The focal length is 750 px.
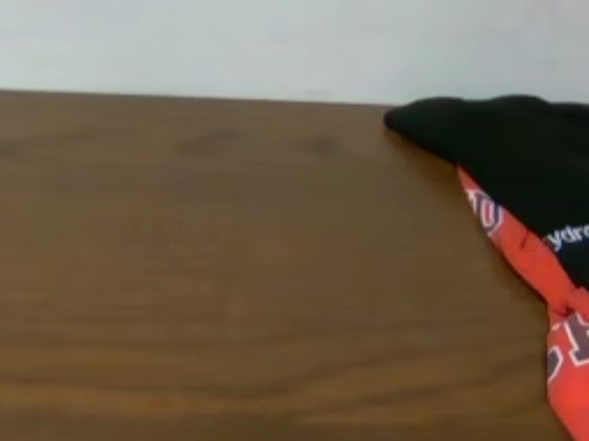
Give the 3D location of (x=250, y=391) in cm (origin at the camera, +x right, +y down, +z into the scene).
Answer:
(-2.0, 7.6, 33.6)

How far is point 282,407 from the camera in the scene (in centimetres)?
32.9

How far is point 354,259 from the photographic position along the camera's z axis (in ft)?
1.41

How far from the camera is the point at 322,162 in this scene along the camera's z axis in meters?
0.53

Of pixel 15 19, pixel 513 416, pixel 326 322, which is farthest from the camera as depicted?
pixel 15 19

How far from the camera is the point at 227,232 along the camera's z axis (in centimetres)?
44.3

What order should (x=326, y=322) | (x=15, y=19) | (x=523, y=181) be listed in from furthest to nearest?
(x=15, y=19)
(x=523, y=181)
(x=326, y=322)

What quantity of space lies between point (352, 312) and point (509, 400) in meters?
0.09

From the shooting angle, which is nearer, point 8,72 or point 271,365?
point 271,365

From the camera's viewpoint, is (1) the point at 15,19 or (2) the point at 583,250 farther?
(1) the point at 15,19

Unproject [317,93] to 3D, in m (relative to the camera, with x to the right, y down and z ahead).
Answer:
(0.018, -0.104, 0.612)

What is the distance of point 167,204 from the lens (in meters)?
0.47

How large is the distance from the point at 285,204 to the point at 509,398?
19.0 cm

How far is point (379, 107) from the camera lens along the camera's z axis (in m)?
0.62

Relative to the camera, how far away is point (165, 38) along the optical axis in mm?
574

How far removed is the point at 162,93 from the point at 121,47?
5.0 cm

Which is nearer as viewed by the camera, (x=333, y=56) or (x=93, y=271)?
(x=93, y=271)

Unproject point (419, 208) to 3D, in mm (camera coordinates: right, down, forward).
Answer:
(79, -8, 485)

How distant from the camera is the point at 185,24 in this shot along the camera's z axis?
22.42 inches

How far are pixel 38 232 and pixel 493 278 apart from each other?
0.26 m

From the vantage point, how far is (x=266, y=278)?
16.06 inches

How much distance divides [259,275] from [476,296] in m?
0.12
